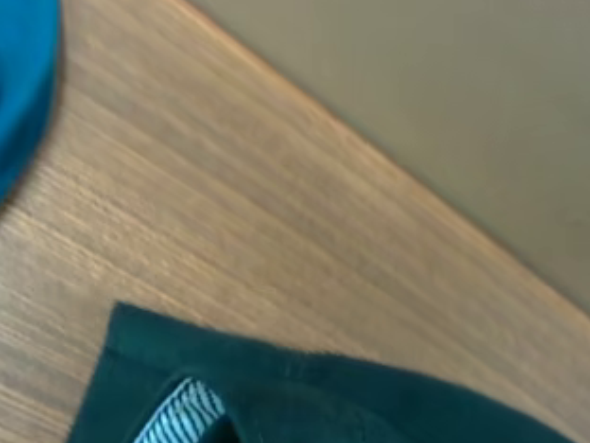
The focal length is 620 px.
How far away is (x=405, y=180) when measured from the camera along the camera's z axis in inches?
15.89

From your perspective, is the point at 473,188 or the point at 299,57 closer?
the point at 299,57

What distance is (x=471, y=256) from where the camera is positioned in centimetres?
40.5

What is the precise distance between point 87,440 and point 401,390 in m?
0.16

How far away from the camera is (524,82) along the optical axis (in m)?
0.33

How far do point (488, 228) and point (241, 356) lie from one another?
218 mm

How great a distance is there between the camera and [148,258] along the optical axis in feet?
0.91

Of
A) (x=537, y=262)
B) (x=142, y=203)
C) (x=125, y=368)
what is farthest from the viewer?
(x=537, y=262)

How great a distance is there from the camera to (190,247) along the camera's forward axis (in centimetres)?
29.3

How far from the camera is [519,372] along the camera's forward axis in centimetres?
37.8

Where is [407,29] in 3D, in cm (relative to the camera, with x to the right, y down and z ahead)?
(5.9, -10.1, 33.4)

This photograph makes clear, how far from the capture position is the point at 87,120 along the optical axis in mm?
296

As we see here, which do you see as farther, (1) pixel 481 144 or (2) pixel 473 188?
(2) pixel 473 188

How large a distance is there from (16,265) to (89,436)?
75 mm

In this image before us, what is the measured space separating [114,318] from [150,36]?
0.17 metres

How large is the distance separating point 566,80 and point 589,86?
0.038 ft

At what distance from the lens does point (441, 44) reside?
1.094ft

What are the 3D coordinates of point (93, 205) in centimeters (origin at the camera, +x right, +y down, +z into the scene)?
(-9.1, -0.7, 27.6)

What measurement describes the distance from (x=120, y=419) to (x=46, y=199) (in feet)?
0.33

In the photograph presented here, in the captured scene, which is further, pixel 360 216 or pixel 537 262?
pixel 537 262

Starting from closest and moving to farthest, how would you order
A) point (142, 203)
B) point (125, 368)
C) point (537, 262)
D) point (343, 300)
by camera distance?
point (125, 368) < point (142, 203) < point (343, 300) < point (537, 262)

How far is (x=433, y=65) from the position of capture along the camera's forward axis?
0.34 meters

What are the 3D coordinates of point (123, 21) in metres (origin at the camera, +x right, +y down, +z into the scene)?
(-0.093, -0.108, 0.337)
